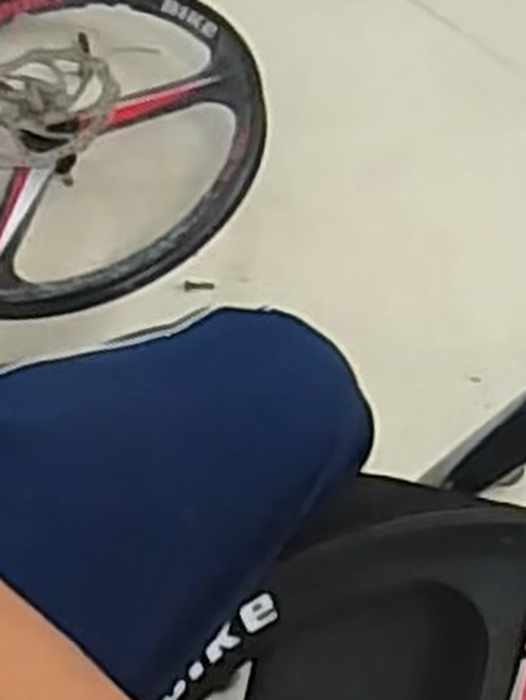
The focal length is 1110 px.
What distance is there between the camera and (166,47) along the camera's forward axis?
121.0 centimetres

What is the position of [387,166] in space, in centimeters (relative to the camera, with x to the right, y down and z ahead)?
(12.7, -18.6, 117.0)

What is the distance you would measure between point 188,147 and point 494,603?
0.838 m

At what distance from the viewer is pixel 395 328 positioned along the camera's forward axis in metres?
1.114

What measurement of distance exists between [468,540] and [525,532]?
27 millimetres

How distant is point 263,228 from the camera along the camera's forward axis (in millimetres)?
1169

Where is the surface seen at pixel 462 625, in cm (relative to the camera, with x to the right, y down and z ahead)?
(9.1, 12.5, 49.8)

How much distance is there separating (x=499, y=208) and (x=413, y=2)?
0.304 meters

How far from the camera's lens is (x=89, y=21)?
1219 millimetres

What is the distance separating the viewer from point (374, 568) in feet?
1.661

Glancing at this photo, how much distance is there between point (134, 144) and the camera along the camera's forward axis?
1228mm

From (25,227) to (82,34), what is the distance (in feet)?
0.900

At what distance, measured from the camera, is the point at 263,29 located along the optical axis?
1.279m

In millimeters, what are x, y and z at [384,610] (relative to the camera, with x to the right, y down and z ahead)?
(56, 121, 505)

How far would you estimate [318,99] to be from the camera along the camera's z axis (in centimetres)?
123.7

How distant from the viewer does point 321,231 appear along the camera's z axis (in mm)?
1149

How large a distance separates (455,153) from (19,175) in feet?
1.425

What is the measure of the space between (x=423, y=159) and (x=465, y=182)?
2.08 inches
